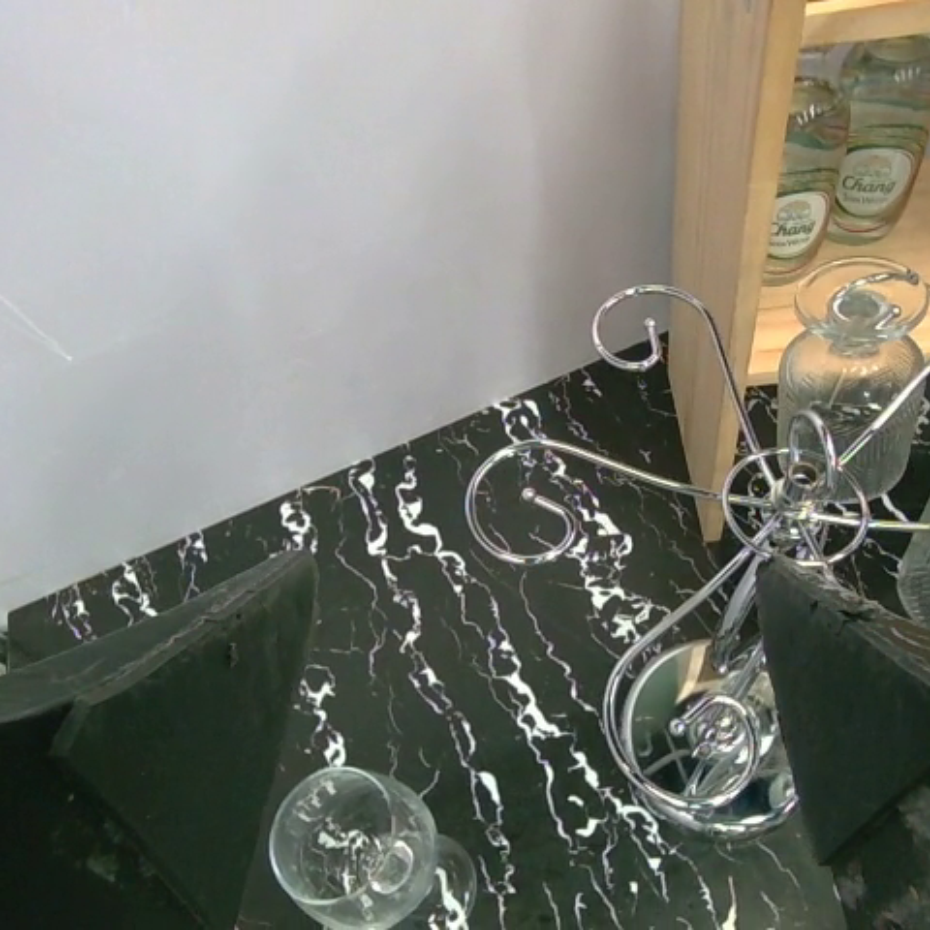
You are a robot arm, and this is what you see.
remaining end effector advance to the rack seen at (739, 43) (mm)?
Around 305mm forward.
